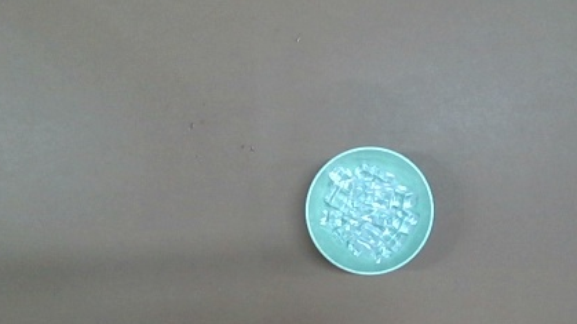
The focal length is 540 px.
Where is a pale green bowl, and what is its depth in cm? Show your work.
Pixel: (369, 215)
Edges: (305, 210), (434, 210)
Apparent size = 434 - 305 = 129 px
Actual size ≈ 13.7 cm
Distance from the camera = focal length × actual size / apparent size = 540 × 13.7 / 129 = 57.3 cm
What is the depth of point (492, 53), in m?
0.586
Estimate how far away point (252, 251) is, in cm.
61.7
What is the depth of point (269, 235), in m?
0.614
